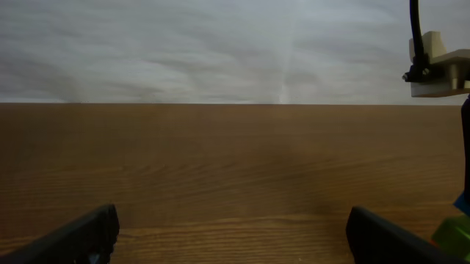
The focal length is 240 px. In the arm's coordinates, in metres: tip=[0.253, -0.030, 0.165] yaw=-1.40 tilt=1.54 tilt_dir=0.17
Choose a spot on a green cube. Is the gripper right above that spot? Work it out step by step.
Green cube: at (452, 236)
Going straight down, the gripper lands: below the picture
Gap right in the picture ~ 0.209 m
Gap up in the picture ~ 0.093 m
Picture right, in the arm's axes = (cos(yaw), sin(yaw)) = (cos(-1.40), sin(-1.40)) = (0.170, -0.985)
Picture up, in the arm's axes = (-sin(yaw), cos(yaw)) = (0.985, 0.170)
Move = gap right * picture right + gap up * picture up = 0.209 * (0.170, -0.985) + 0.093 * (0.985, 0.170) = (0.127, -0.190) m
New position = tip + move = (0.253, -0.030) + (0.127, -0.190) = (0.380, -0.220) m
Length of the move = sqrt(0.127**2 + (-0.190)**2) = 0.229 m
Lined up (within 0.02 m)? 0.229 >= 0.02, so no
